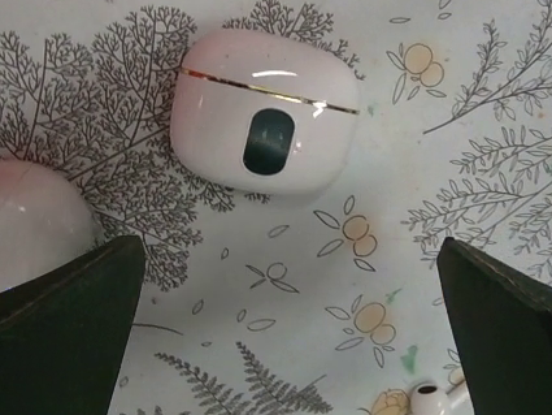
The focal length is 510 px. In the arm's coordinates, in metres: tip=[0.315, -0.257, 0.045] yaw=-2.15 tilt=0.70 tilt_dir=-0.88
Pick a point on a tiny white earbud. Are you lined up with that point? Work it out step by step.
Tiny white earbud: pixel (431, 403)
Where the gripper would land if it went straight down: (274, 225)
Error right in the image ≈ 0.060 m
Error up in the image ≈ -0.073 m
Image right, in the arm's axes = (cos(yaw), sin(yaw)) = (cos(-2.15), sin(-2.15)) = (-0.547, -0.837)
Image up, in the arm's axes = (-sin(yaw), cos(yaw)) = (0.837, -0.547)
Move = error right × image right + error up × image up = 0.060 × (-0.547, -0.837) + (-0.073) × (0.837, -0.547) = (-0.094, -0.010) m
New position = tip + move = (0.315, -0.257) + (-0.094, -0.010) = (0.221, -0.267) m
Length of the move = √((-0.094)² + (-0.010)²) = 0.095 m
Lined up (within 0.02 m)? 0.095 ≥ 0.02, so no
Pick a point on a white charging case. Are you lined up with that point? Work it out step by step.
White charging case: pixel (264, 112)
Where the gripper would land if it went straight down: (274, 225)
Error right in the image ≈ -0.008 m
Error up in the image ≈ 0.040 m
Image right, in the arm's axes = (cos(yaw), sin(yaw)) = (cos(-2.15), sin(-2.15)) = (-0.547, -0.837)
Image up, in the arm's axes = (-sin(yaw), cos(yaw)) = (0.837, -0.547)
Move = error right × image right + error up × image up = -0.008 × (-0.547, -0.837) + 0.040 × (0.837, -0.547) = (0.038, -0.015) m
New position = tip + move = (0.315, -0.257) + (0.038, -0.015) = (0.353, -0.272) m
Length of the move = √(0.038² + (-0.015)²) = 0.041 m
Lined up (within 0.02 m)? 0.041 ≥ 0.02, so no
